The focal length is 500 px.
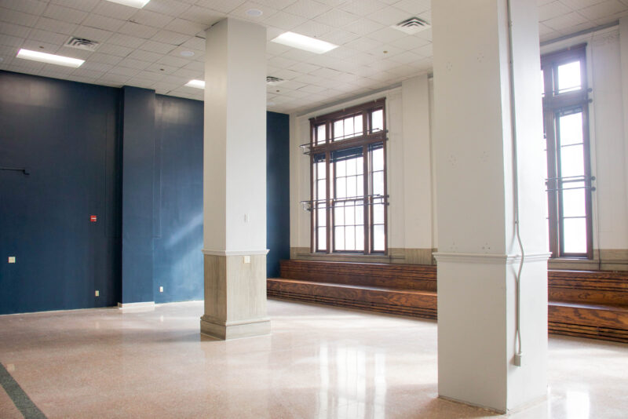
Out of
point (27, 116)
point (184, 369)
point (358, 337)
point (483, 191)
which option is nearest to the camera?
point (483, 191)

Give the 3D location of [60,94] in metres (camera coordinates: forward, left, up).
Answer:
(8.95, 4.53, 2.05)

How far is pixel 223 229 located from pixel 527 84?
3.97m

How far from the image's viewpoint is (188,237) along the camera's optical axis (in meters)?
10.1

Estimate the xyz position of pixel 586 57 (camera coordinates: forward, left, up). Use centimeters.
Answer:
(703, -383, 213)

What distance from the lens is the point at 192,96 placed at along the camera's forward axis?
10211 millimetres

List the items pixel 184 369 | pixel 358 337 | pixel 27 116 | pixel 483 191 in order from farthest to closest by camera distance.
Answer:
pixel 27 116, pixel 358 337, pixel 184 369, pixel 483 191

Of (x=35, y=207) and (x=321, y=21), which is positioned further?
(x=35, y=207)

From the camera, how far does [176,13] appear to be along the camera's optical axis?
635 centimetres

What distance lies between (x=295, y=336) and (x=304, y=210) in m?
5.12

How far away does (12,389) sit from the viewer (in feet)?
13.7

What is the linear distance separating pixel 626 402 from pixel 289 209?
853 cm

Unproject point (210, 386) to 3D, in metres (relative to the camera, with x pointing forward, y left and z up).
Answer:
(4.24, 0.87, -1.50)

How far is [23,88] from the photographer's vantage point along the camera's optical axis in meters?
8.60

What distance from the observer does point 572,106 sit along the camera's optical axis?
7172 millimetres

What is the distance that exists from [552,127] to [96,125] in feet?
25.5

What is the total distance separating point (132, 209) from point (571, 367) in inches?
297

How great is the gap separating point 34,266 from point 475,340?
7714mm

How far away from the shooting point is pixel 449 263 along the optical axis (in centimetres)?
378

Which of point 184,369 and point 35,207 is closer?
point 184,369

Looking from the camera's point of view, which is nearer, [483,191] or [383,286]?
[483,191]

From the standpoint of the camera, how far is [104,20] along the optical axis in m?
6.57

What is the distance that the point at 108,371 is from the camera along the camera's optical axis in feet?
15.6
